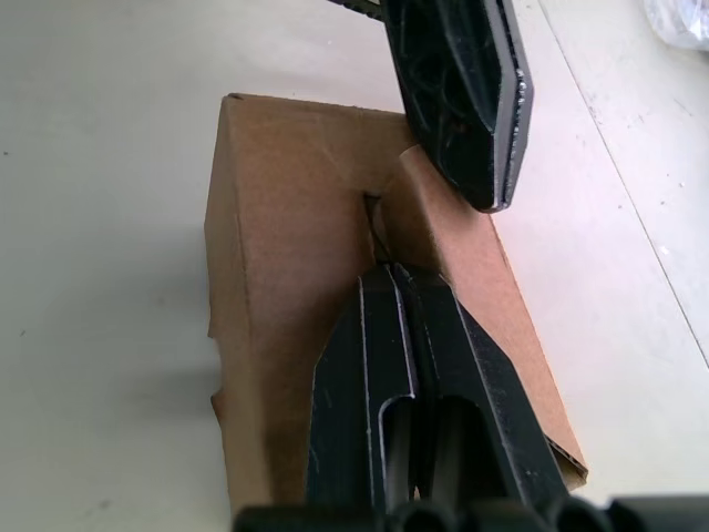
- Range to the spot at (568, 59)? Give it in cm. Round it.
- Looks like 31 cm.
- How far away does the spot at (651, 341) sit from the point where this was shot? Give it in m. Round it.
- Roughly 0.23 m from the viewpoint.
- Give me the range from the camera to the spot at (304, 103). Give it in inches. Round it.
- Its depth is about 4 in.
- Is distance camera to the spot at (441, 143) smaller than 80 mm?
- no
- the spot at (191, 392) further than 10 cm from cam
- yes
